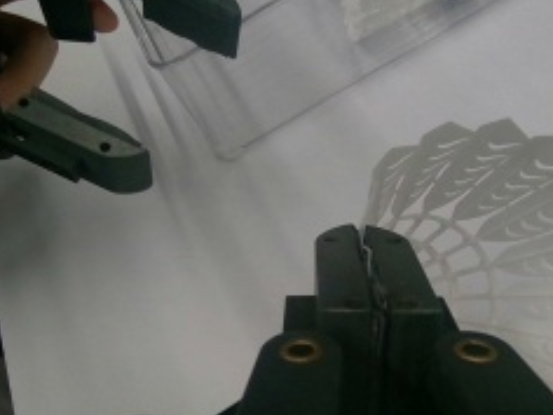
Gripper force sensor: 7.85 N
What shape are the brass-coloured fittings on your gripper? They are round rings with a hole in the middle.
Depth of the tray at [289, 94] from the viewer? Tell me briefly. Roughly 308 millimetres from the viewpoint.
Compared with the spot at pixel [59, 101], is the spot at pixel [282, 55] closer to the camera? Yes or no? no
Can you tell if the spot at pixel [418, 132] is closer to the camera than the spot at pixel [357, 280]? Yes or no? no
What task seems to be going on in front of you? Handling items around a clear container
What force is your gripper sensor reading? Your gripper force sensor reads 7.85 N.
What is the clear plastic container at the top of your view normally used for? It is normally used for holding or storing things.
Between the spot at pixel [29, 235] and the tray at [289, 94], how far is it? Tell me briefly. About 178 millimetres.
